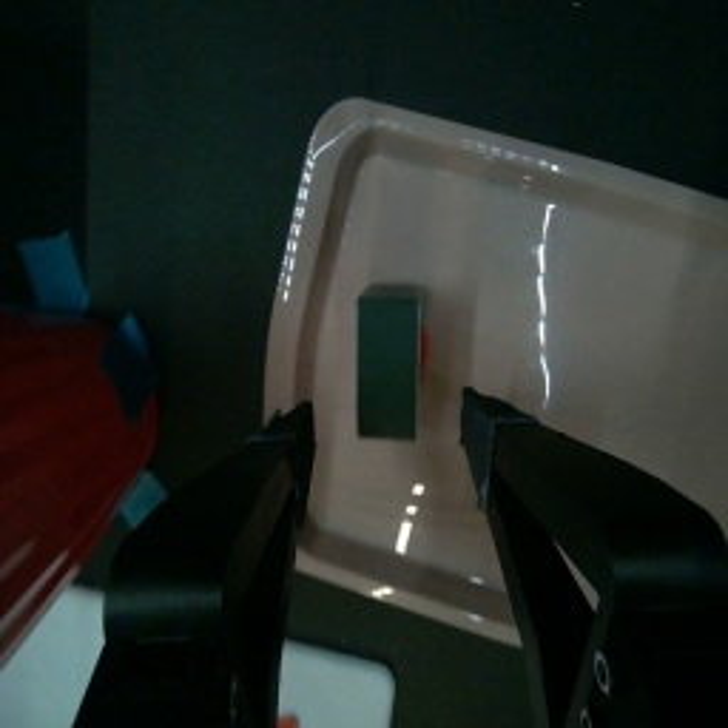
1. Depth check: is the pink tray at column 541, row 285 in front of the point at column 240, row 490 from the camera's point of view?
No.
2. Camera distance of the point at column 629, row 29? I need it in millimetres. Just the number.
173
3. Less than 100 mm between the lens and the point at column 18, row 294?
No.
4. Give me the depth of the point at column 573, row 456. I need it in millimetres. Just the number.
95
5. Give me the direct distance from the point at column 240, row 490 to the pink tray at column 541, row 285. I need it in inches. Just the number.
6.0
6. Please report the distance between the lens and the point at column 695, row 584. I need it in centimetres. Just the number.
7.1
